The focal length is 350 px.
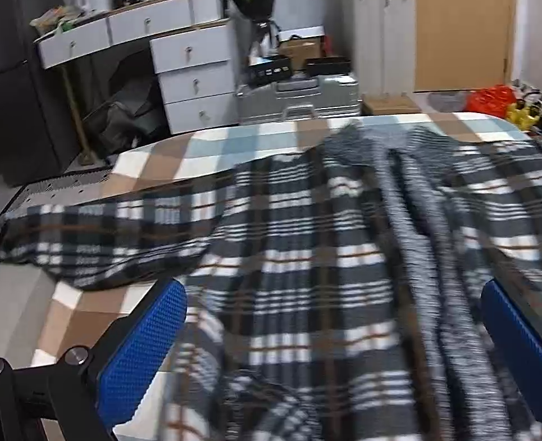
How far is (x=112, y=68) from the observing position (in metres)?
1.47

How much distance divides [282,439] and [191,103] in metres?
1.30

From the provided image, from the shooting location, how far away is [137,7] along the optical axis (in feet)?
3.41

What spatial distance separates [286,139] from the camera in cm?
50.0

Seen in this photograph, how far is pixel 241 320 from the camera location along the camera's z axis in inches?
9.59

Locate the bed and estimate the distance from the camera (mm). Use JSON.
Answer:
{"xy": [221, 148], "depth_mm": 505}

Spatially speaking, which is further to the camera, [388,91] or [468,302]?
[388,91]

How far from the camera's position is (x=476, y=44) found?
1.38 meters

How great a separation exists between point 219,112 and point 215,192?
103.5 centimetres

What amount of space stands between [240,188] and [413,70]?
1093 mm

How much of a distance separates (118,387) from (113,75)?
173.6cm

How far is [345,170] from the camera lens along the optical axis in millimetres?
338

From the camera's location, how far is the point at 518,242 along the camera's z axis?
24.7 cm

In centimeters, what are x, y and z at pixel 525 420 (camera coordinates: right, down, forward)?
(12.8, 11.4, 12.6)

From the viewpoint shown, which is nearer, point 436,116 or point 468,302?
point 468,302

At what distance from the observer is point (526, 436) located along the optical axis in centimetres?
12.1

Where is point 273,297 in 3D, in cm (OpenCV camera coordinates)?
(0.1, 5.6, 25.3)

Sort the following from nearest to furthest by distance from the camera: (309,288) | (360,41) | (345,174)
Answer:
(309,288)
(345,174)
(360,41)
